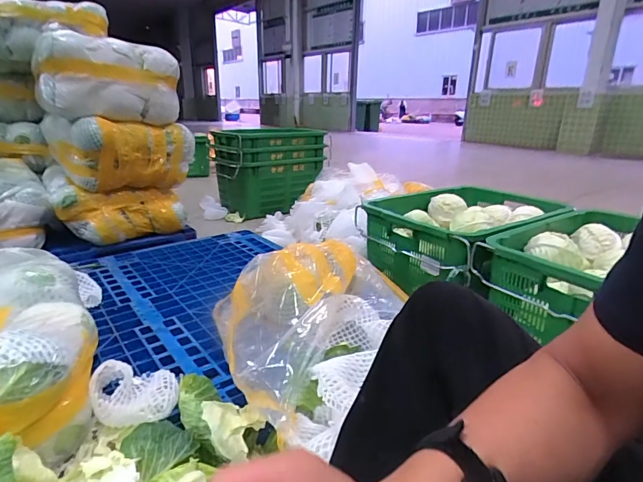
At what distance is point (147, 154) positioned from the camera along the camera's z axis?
60.57 inches

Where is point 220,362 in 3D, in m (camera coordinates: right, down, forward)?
(-0.228, 0.274, 0.893)

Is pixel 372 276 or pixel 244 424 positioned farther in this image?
pixel 372 276

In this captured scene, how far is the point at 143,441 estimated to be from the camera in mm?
642

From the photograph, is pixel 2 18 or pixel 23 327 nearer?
pixel 23 327

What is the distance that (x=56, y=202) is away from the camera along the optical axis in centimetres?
144.6

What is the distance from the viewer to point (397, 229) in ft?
4.589

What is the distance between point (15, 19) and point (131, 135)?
2.913 feet

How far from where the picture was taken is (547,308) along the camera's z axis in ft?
3.095

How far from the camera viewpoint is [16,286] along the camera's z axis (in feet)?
2.440

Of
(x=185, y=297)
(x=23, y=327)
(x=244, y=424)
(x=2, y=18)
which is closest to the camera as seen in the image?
(x=23, y=327)

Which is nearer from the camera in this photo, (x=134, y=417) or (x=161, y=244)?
(x=134, y=417)

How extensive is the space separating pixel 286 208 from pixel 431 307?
197.8 centimetres

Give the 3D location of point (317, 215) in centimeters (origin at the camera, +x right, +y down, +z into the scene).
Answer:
(-1.8, -10.5, 164.6)

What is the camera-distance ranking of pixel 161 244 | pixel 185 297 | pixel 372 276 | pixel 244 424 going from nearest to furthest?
pixel 244 424 < pixel 372 276 < pixel 185 297 < pixel 161 244

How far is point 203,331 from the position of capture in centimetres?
99.6

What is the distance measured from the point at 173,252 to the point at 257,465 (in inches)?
55.22

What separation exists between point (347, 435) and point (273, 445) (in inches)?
11.02

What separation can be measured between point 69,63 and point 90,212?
52.6 cm

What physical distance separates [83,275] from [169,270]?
10.36 inches

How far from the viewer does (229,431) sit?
70.5cm

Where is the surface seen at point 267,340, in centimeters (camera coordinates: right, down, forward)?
(-10.4, 19.2, 76.2)

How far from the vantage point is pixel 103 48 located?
1447 mm
